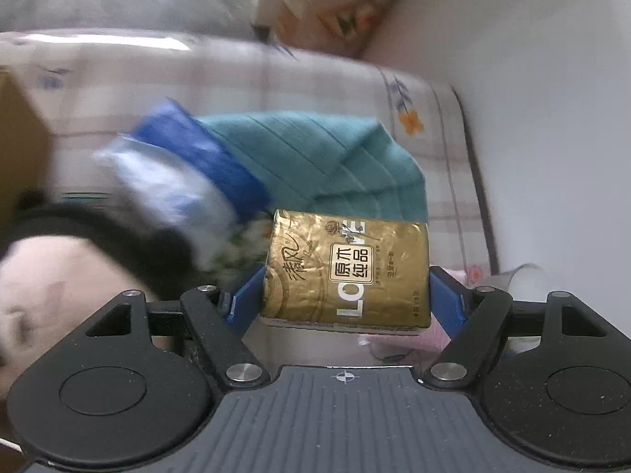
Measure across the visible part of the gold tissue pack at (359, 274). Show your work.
True span ≈ 5.7 cm
Opposite edges: (266, 266), (427, 281)
Span in pixels = √((427 - 266)² + (281 - 266)²) = 162 px
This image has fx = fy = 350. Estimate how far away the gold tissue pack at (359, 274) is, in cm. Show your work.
Depth = focal length × true span / span in pixels = 350 × 5.7 / 162 = 12.3 cm
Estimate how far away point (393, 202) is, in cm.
32.5
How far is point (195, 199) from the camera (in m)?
0.22
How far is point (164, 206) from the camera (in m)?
0.21
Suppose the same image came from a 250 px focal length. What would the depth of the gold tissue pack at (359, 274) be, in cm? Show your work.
Depth = focal length × true span / span in pixels = 250 × 5.7 / 162 = 8.8 cm
